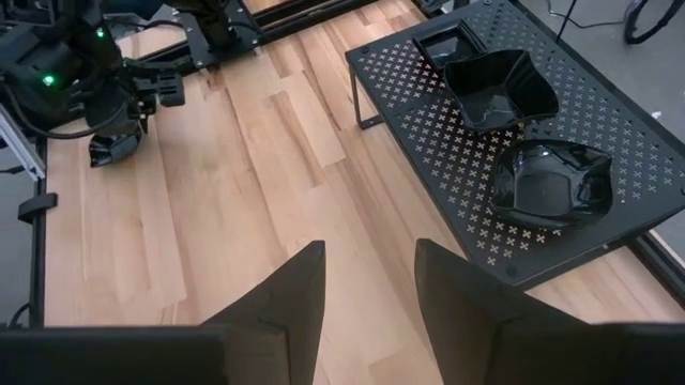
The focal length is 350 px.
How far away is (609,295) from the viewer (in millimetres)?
388

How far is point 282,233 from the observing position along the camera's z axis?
0.476 meters

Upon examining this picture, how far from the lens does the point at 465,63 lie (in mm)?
351

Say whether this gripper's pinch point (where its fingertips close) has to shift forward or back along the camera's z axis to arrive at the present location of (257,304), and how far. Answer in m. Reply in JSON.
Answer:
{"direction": "back", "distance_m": 0.045}

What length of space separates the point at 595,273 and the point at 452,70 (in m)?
0.290

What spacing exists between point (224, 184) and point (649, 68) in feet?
6.360

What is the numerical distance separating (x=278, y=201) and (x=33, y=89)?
298 mm

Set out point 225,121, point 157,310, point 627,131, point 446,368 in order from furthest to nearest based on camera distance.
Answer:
point 225,121
point 157,310
point 627,131
point 446,368

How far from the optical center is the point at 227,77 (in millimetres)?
636

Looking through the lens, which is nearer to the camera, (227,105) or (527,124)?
(527,124)

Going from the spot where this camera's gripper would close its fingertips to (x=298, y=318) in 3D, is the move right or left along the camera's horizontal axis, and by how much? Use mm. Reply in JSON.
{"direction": "left", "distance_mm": 18}

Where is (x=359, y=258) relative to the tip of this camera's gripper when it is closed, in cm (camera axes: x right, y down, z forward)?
(1.4, 6.3, 33.7)

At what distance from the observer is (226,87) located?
2.048 feet

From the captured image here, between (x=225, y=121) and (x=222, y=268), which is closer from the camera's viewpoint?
(x=222, y=268)

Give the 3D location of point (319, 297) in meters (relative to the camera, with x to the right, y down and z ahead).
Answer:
(-0.005, 0.026, 0.086)

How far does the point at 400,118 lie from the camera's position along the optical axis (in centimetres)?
37.3

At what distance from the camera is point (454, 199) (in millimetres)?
322

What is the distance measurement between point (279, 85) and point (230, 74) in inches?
4.12

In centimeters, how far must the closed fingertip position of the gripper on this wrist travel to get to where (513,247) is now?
23.2

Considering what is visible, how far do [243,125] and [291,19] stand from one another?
24.8 cm

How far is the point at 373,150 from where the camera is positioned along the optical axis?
0.520 metres

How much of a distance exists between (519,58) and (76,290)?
24.55 inches

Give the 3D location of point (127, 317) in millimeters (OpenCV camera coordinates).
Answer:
(-277, 160, 450)

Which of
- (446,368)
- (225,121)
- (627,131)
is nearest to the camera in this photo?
(446,368)

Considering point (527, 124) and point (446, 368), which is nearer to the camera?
point (446, 368)

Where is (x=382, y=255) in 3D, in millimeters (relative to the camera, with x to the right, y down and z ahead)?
(55, 77, 444)

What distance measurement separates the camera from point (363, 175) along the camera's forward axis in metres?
0.502
